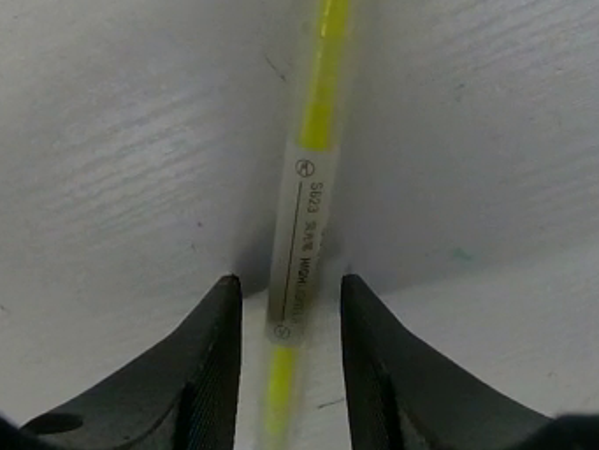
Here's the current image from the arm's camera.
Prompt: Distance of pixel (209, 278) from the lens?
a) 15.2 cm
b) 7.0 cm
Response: a) 15.2 cm

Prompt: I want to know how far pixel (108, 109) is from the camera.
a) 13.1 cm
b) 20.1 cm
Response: a) 13.1 cm

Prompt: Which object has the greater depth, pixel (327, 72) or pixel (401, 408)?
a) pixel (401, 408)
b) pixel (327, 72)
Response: b) pixel (327, 72)

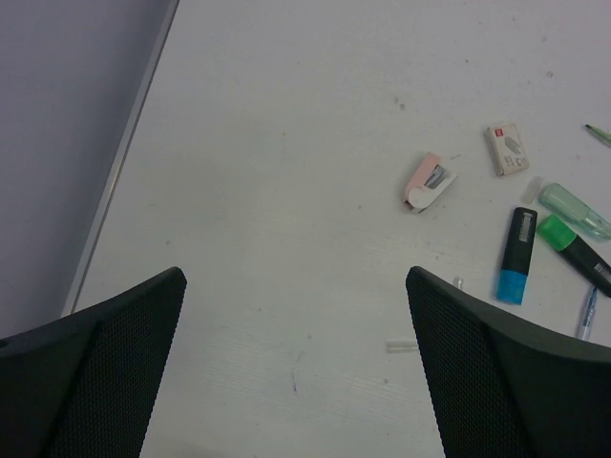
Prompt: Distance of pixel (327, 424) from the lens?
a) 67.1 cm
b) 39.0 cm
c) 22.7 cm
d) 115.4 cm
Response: b) 39.0 cm

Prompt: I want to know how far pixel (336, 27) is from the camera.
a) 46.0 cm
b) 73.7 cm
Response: a) 46.0 cm

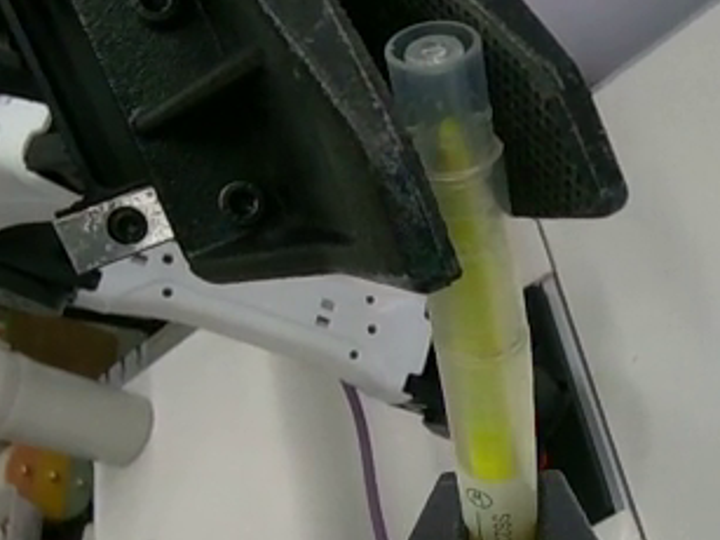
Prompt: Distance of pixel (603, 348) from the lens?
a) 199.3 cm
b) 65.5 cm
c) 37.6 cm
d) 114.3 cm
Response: b) 65.5 cm

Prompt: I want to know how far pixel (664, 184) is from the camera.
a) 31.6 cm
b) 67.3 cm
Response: b) 67.3 cm

